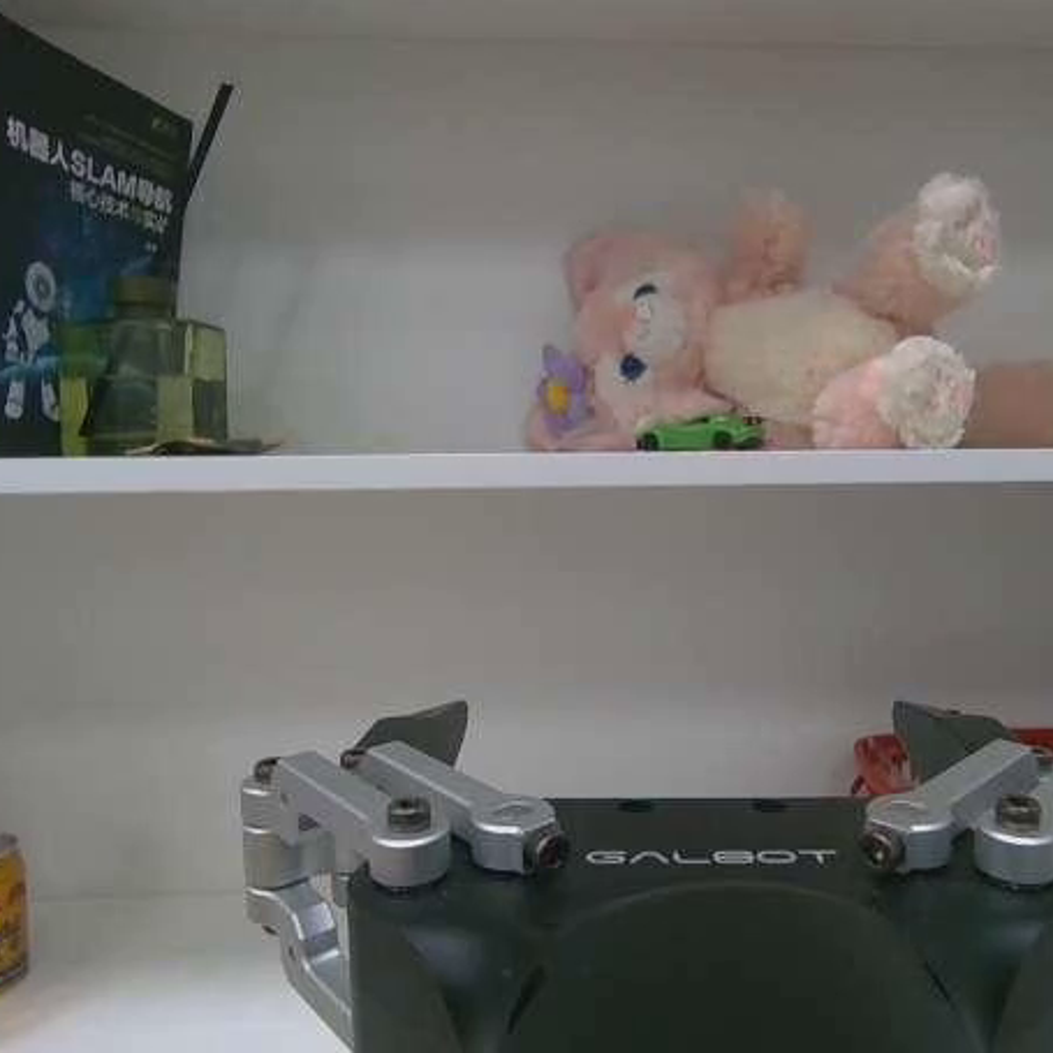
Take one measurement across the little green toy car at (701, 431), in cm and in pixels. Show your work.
Real span: about 7.4 cm
Opposite edges: (644, 431), (762, 431)
Apparent span = 762 - 644 = 118 px
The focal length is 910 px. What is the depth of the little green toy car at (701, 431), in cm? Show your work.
Depth = focal length * real span / apparent span = 910 * 7.4 / 118 = 57.1 cm
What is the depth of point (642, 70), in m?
0.706
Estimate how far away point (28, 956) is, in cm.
63.1
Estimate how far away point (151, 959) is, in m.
0.628
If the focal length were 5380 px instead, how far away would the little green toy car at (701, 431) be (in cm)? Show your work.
Depth = focal length * real span / apparent span = 5380 * 7.4 / 118 = 337.4 cm
